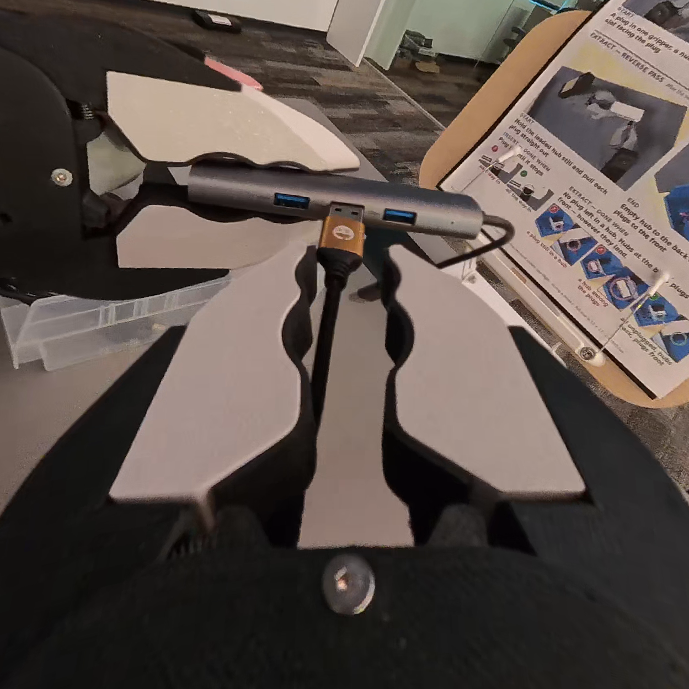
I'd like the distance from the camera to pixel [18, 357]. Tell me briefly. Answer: The z-distance from the camera to pixel [18, 357] is 32cm.
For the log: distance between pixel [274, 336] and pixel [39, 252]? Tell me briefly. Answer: The 3D distance between pixel [274, 336] and pixel [39, 252] comes to 11cm.
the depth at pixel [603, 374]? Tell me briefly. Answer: The range from the camera to pixel [603, 374] is 41cm.
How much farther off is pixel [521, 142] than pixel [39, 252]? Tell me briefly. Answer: Pixel [521, 142] is farther from the camera than pixel [39, 252] by 27cm.
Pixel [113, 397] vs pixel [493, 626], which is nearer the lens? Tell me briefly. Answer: Of pixel [113, 397] and pixel [493, 626], the lower depth value goes to pixel [493, 626].
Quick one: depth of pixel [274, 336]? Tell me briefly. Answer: Relative to the camera, pixel [274, 336] sits at a depth of 9cm.
